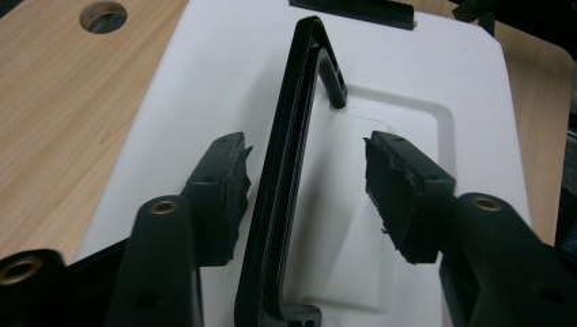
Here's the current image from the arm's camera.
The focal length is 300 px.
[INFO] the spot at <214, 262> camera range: 0.084 m
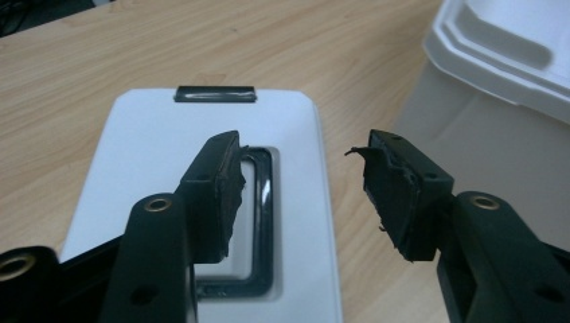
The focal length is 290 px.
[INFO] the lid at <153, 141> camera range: 0.227 m
